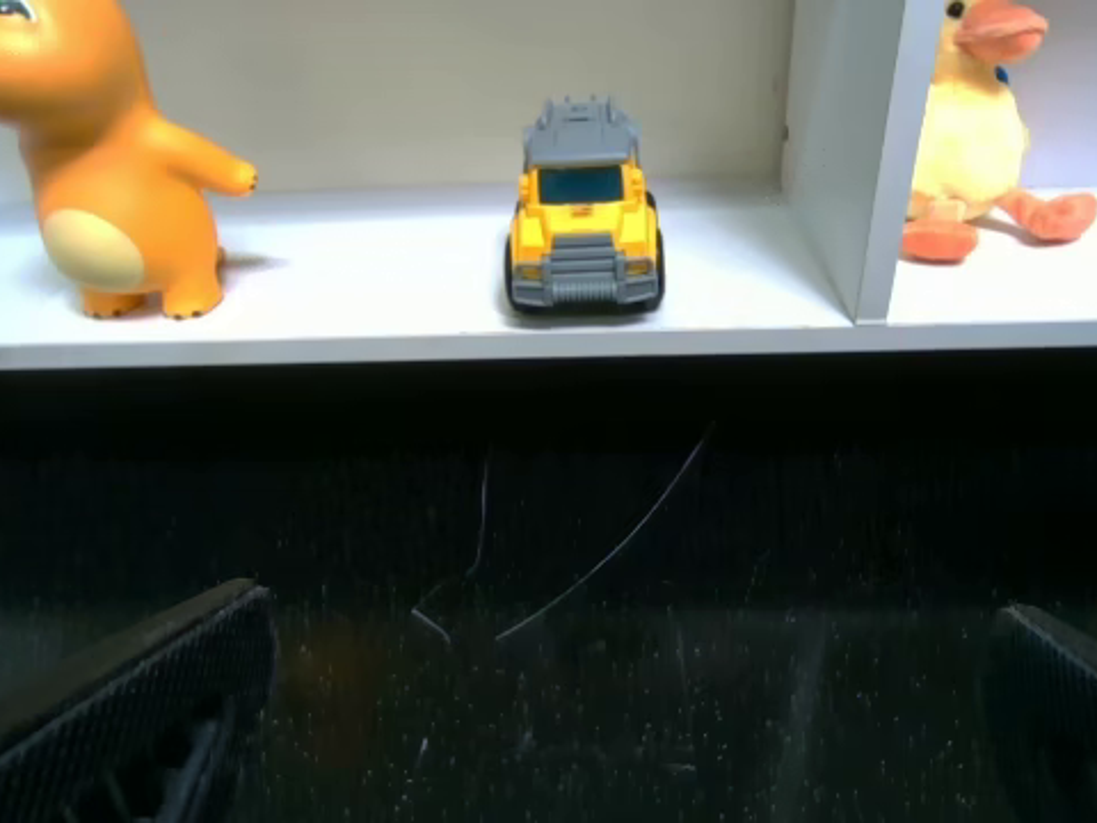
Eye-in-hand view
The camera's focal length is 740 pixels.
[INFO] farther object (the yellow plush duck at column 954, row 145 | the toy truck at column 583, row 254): yellow plush duck
